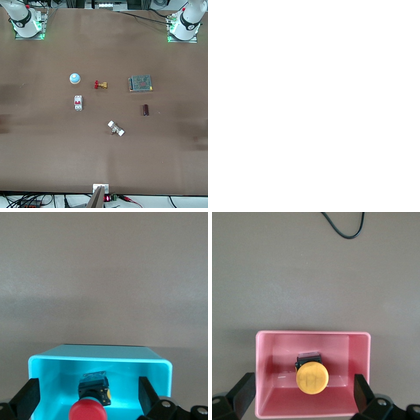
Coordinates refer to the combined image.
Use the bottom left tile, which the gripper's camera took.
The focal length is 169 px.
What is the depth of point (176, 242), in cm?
21.2
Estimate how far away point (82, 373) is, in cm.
24.1
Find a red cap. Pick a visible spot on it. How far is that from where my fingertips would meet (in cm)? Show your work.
Where the fingertips would meet: pixel (90, 381), depth ≈ 16.4 cm
Red cap: pixel (87, 411), depth ≈ 15.9 cm
Forward = object depth - fingertip depth = 15.9 - 16.4 = -0.5 cm
Right of the fingertips ≈ -0.2 cm
Down from the fingertips ≈ 2.7 cm
Total distance = √(forward² + right² + down²) = √((-0.5)² + (-0.2)² + 2.7²) = 2.8 cm
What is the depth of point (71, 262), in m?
0.225
